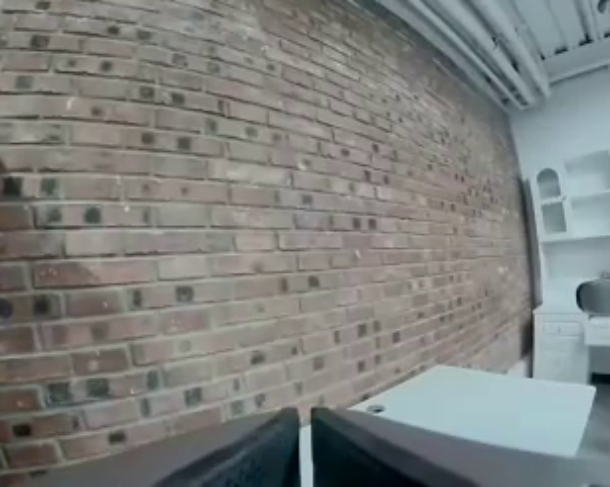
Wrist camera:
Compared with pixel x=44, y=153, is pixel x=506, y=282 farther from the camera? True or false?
True
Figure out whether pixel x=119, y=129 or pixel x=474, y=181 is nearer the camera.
Pixel x=119, y=129
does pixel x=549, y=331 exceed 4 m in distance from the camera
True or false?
False
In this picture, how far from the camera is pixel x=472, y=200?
Approximately 1.55 m
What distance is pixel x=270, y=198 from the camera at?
Approximately 0.77 m
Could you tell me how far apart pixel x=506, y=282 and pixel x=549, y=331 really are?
Approximately 0.49 m
